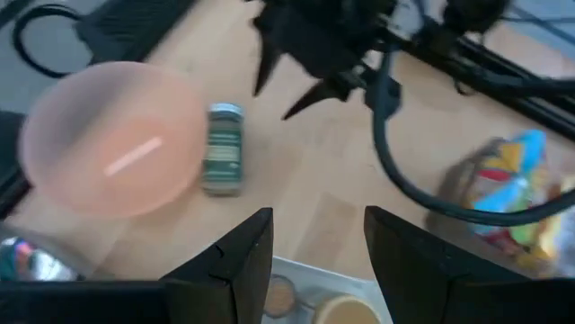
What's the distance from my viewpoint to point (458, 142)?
roughly 44.0 cm
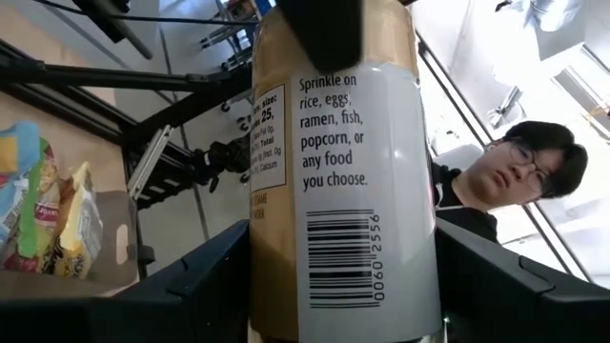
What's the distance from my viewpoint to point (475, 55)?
roughly 324.7 cm
